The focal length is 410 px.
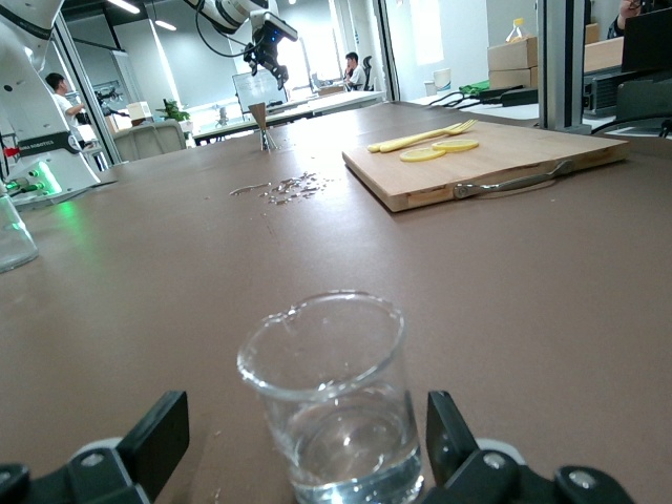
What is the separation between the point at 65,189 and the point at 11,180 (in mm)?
119

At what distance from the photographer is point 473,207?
361 millimetres

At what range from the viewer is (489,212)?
339 mm

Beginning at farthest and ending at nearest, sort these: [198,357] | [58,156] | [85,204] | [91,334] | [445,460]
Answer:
1. [58,156]
2. [85,204]
3. [91,334]
4. [198,357]
5. [445,460]

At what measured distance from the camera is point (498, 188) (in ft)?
1.234

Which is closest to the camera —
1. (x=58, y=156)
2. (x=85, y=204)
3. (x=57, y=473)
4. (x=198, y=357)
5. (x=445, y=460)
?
(x=57, y=473)

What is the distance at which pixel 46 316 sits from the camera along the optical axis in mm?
326

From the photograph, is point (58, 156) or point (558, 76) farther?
point (58, 156)

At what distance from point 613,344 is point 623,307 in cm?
3.2

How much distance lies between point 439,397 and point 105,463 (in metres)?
0.103

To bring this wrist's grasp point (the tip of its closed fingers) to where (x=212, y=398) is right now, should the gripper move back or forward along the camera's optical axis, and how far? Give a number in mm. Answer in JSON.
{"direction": "forward", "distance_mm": 27}

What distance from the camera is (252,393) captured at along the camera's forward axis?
18.9cm

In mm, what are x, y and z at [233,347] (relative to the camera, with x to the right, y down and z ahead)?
(-60, 53, 230)

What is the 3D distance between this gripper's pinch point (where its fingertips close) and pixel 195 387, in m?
0.072

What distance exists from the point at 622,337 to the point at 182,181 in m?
0.844

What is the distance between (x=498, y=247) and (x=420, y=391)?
14.6 cm

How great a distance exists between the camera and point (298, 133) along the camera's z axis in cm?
124.6

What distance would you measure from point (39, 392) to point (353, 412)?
0.189 m

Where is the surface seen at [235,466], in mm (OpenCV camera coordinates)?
(-39, 80, 152)

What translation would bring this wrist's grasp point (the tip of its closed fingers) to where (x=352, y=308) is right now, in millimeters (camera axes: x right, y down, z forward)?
(18, -31, 53)

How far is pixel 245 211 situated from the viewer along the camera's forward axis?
513 millimetres

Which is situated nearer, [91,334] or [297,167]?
[91,334]

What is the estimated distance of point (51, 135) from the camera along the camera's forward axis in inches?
37.80

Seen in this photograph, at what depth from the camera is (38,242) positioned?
597 mm

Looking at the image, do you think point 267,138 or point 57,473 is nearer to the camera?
point 57,473

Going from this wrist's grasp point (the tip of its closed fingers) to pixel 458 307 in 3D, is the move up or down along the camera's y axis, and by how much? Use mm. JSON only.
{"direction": "up", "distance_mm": 31}

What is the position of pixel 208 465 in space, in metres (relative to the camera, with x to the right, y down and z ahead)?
(-0.050, 0.081, 0.155)
